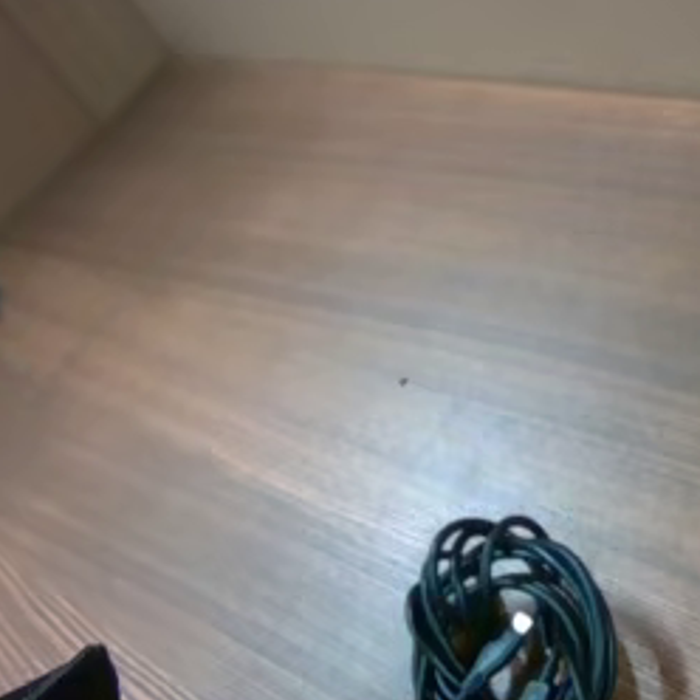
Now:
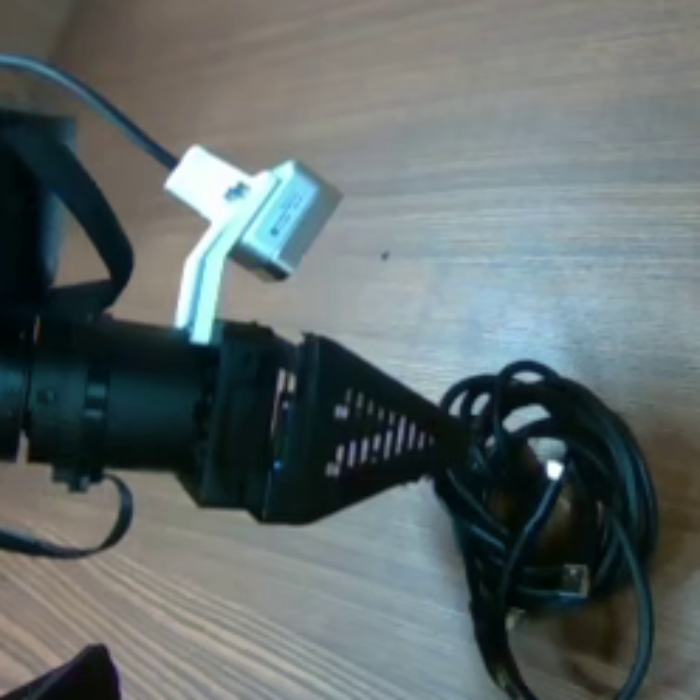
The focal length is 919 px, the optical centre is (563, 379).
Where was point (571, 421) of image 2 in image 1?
[552, 582]
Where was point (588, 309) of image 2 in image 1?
[585, 483]
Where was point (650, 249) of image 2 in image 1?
[653, 445]
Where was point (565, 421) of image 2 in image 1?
[546, 581]
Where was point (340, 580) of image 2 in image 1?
[279, 674]
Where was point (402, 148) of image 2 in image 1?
[444, 289]
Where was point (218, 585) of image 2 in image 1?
[151, 649]
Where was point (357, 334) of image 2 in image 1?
[358, 446]
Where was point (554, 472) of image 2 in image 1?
[521, 625]
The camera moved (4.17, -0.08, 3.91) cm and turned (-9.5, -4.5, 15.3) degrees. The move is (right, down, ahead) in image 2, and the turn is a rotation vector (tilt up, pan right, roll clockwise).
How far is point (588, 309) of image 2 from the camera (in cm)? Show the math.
Match in image 1: (585, 483)
Lens distortion: small
Without the rotation = (585, 483) rotated by (9.5, 4.5, -15.3) degrees = (663, 313)
Parallax in x = 663 - 588 = 75 px
Pixels from centre = 663 - 563 = 100 px
Depth = (focal length * move right - pixels from centre * move ahead) / parallax = (919 * 4.17 - 100 * 3.91) / 75 = (3832.23 - 391) / 75 = 3441.23 / 75 = 45.9 cm
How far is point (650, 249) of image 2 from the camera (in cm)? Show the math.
Match in image 1: (653, 445)
Lens distortion: small
Without the rotation = (653, 445) rotated by (9.5, 4.5, -15.3) degrees = (720, 258)
Parallax in x = 720 - 650 = 70 px
Pixels from centre = 720 - 563 = 157 px
Depth = (focal length * move right - pixels from centre * move ahead) / parallax = (919 * 4.17 - 157 * 3.91) / 70 = (3832.23 - 613.87) / 70 = 3218.36 / 70 = 46.0 cm
